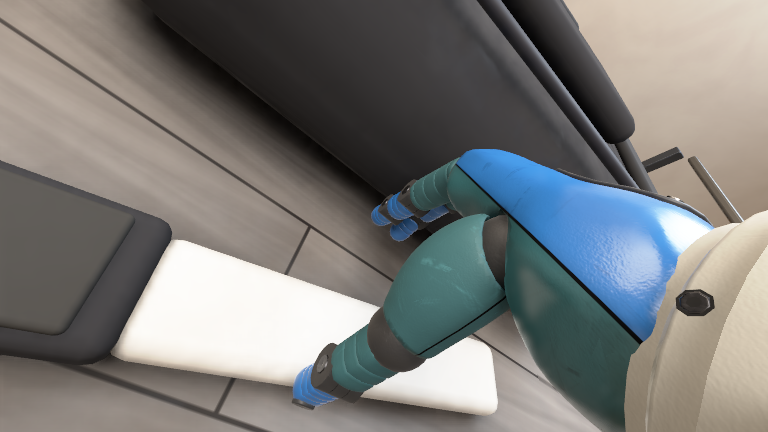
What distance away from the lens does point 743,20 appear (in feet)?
3.745

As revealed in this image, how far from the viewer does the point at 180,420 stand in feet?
0.455

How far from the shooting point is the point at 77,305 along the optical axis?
0.111m

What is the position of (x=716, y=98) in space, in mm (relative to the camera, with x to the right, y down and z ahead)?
(1422, -502, 1337)

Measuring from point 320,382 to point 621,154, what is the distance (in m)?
0.402

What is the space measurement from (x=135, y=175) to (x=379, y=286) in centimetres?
16.9

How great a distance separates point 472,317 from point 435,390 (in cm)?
15.4

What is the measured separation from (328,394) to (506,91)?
18.6cm

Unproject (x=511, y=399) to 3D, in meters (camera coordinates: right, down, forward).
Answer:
(0.119, 0.171, 0.292)

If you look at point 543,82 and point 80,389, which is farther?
point 543,82

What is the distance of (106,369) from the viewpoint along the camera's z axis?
5.13 inches

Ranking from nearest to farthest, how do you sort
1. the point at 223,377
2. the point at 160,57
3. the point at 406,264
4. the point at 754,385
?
the point at 754,385
the point at 406,264
the point at 223,377
the point at 160,57

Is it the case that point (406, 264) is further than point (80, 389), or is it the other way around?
point (80, 389)

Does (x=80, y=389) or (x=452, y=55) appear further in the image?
(x=452, y=55)

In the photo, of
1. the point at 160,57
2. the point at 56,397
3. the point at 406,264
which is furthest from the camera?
the point at 160,57

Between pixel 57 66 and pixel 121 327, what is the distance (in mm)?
147

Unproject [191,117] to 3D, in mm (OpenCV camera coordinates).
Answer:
(-124, -63, 201)

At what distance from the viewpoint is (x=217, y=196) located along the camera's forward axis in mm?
191

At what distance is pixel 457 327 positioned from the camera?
0.285 feet

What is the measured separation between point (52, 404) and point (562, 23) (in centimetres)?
34.6

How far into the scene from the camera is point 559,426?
12.74 inches

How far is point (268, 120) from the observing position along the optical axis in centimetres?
24.1

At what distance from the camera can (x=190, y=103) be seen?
205mm
